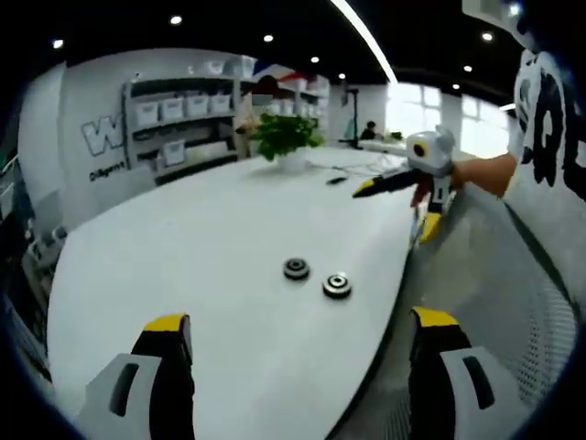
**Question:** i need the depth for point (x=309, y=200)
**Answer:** 24.0 inches

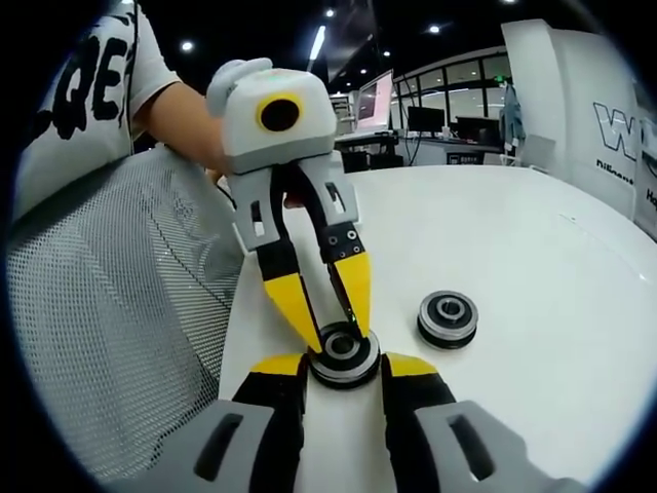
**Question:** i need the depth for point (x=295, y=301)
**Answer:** 4.6 inches

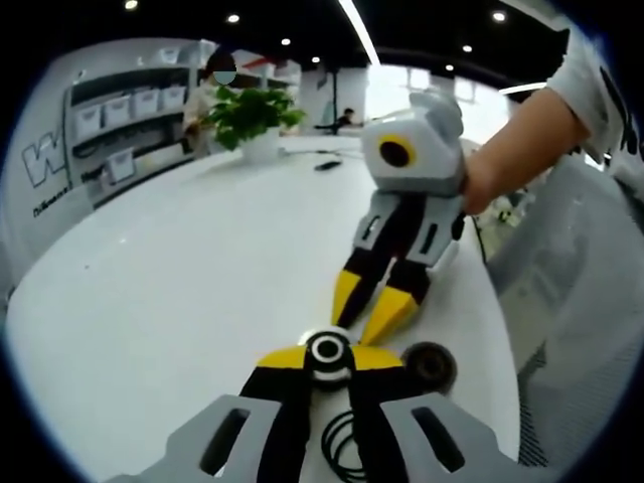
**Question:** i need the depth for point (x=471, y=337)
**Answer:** 5.5 inches

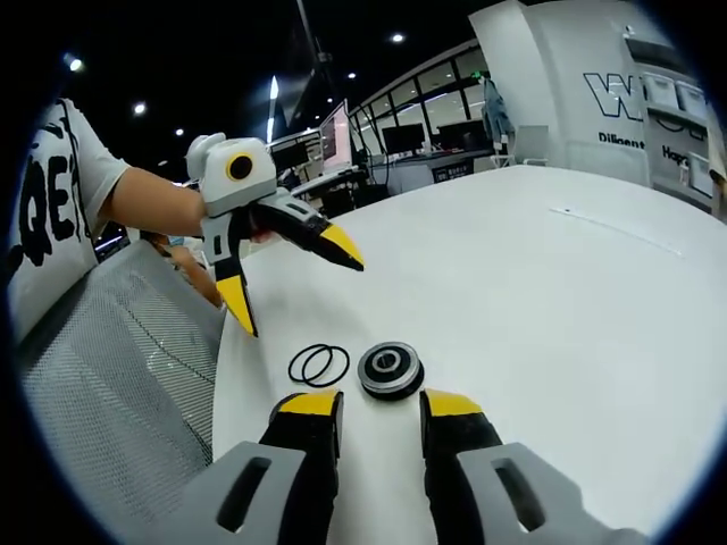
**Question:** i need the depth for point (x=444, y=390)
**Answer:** 5.6 inches

